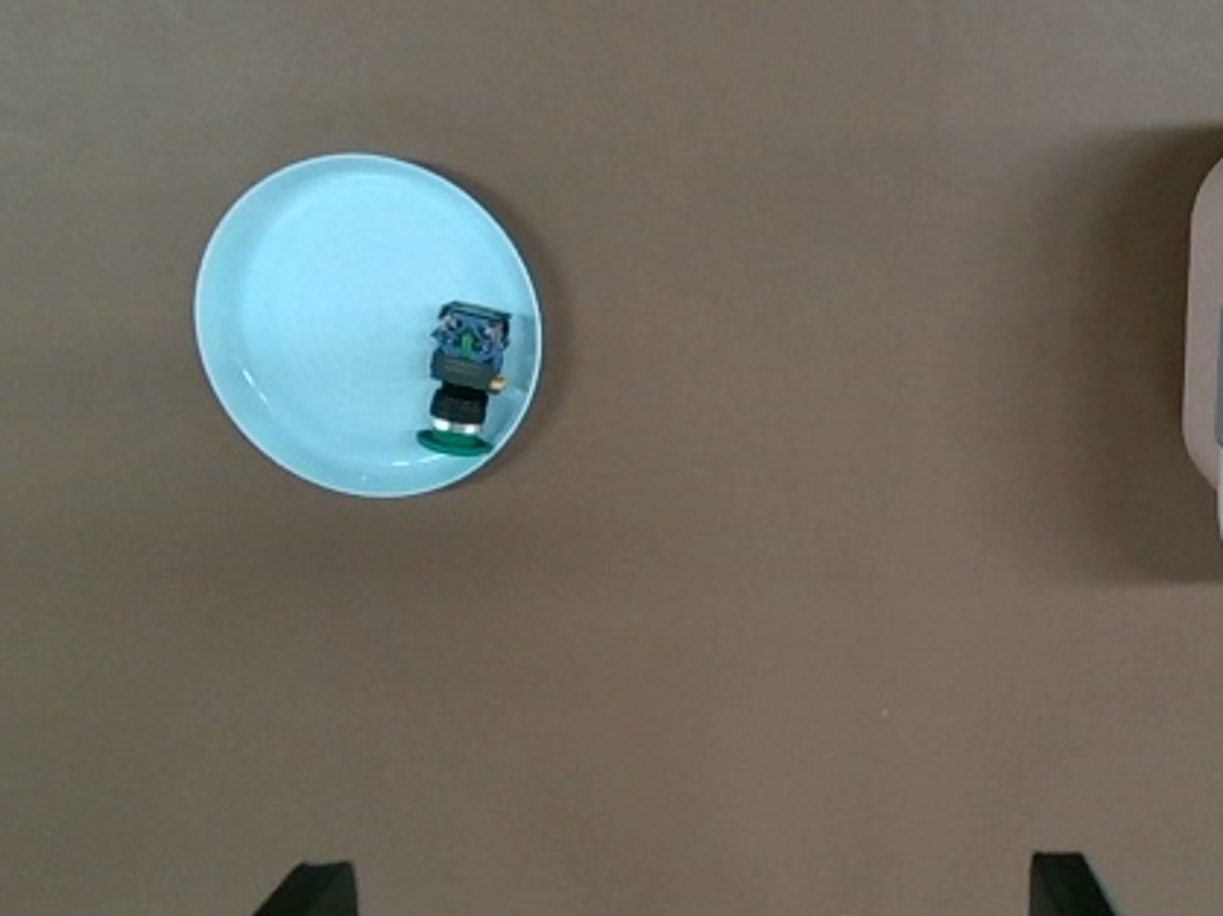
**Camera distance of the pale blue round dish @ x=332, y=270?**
60.9 centimetres

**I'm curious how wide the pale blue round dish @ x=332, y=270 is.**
18.4 centimetres

